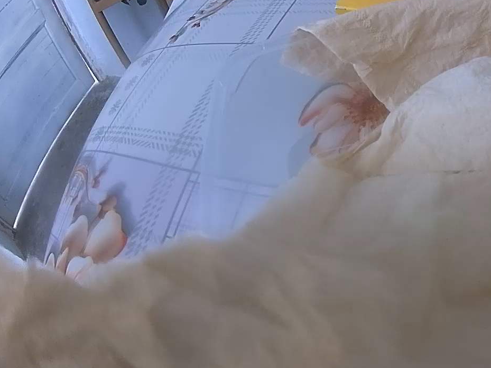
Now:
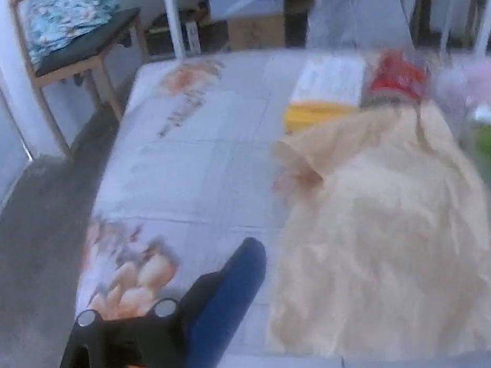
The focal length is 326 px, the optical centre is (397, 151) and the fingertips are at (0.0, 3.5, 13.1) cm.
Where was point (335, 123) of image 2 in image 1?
[415, 7]
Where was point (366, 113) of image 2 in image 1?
out of view
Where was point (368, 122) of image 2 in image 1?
[478, 14]
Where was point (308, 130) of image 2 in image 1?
[360, 15]
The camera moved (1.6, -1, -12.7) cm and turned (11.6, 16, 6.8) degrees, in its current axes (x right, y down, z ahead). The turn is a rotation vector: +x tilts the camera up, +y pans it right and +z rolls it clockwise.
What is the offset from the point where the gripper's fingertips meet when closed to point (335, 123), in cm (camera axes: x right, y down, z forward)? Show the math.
Match in image 1: (415, 7)
Lens distortion: too large to triangulate
Depth by eye ≈ 25.2 cm
Right of the camera = (x - centre x) · depth / focal length = (335 - 397) · 25.2 / 326 = -4.8 cm
Down from the camera = (y - centre y) · depth / focal length = (123 - 151) · 25.2 / 326 = -2.2 cm
From the fingertips = (right, down, depth) - fingertips = (-4.8, -2.2, 25.2) - (0.0, 3.5, 13.1) = (-4.8, -5.7, 12.1) cm
Between the fingers? no
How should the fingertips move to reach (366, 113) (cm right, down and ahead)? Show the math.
Match in image 1: out of view, so can't triangulate
Depth by eye ≈ 26.6 cm
Right of the camera = (x - centre x) · depth / focal length = (366 - 397) · 26.6 / 326 = -2.5 cm
Down from the camera = (y - centre y) · depth / focal length = (113 - 151) · 26.6 / 326 = -3.1 cm
From the fingertips = (right, down, depth) - fingertips = (-2.5, -3.1, 26.6) - (0.0, 3.5, 13.1) = (-2.5, -6.6, 13.5) cm
Between the fingers? no
